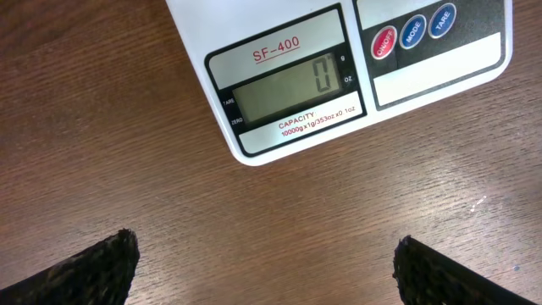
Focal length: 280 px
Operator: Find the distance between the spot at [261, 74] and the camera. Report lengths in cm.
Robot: The camera's distance to the spot at [261, 74] comes out to 13.3 centimeters.
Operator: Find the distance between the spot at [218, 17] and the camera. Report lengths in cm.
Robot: The camera's distance to the spot at [218, 17] comes out to 12.4 centimeters.
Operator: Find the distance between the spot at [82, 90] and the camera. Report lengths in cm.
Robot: The camera's distance to the spot at [82, 90] comes out to 15.2 centimeters.
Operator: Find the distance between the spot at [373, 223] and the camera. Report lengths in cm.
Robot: The camera's distance to the spot at [373, 223] comes out to 17.5 centimeters.
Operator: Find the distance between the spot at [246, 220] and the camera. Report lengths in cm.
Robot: The camera's distance to the spot at [246, 220] comes out to 17.3 centimeters.
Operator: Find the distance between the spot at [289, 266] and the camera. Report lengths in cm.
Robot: The camera's distance to the spot at [289, 266] comes out to 18.1 centimeters.
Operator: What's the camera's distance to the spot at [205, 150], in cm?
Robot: Measured from the camera, the spot at [205, 150] is 16.2 centimeters away.
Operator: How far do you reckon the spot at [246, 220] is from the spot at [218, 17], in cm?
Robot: As the crow flies, the spot at [246, 220] to the spot at [218, 17] is 11.5 centimeters.
